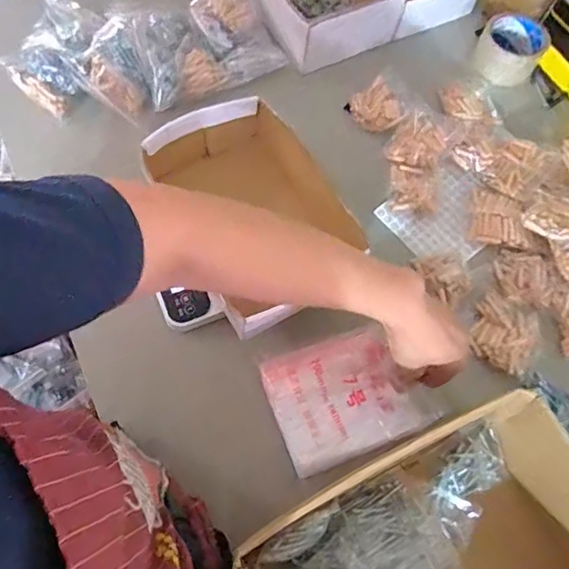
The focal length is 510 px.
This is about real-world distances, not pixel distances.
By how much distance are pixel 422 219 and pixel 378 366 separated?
0.726 feet

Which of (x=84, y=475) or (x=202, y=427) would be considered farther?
(x=202, y=427)

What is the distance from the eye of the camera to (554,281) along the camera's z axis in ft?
2.064

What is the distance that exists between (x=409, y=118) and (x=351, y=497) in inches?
18.37

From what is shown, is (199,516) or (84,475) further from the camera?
(199,516)

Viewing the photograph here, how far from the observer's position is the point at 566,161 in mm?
689

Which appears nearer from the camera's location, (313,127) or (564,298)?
(564,298)

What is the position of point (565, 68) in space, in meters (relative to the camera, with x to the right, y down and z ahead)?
(0.402, -0.309, 0.737)

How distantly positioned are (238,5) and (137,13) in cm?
14.3

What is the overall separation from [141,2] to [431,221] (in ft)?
1.720

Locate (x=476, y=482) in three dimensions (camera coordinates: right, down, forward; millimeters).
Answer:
(196, 202, 532)

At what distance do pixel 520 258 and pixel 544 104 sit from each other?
26.0 centimetres

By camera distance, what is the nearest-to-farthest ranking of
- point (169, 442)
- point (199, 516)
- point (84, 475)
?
point (84, 475)
point (199, 516)
point (169, 442)

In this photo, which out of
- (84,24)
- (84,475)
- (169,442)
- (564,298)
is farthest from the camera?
(84,24)

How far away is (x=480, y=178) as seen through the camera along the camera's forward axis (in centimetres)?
68.9

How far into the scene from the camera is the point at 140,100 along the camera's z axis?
0.684m

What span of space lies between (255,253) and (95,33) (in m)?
0.535

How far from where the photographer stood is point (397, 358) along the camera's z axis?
0.494m

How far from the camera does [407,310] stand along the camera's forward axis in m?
0.457

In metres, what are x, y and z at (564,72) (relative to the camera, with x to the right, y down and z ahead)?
(0.403, -0.305, 0.742)

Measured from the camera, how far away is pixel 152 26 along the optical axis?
2.304 ft

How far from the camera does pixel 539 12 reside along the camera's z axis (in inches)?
29.14

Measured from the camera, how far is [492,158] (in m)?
0.680
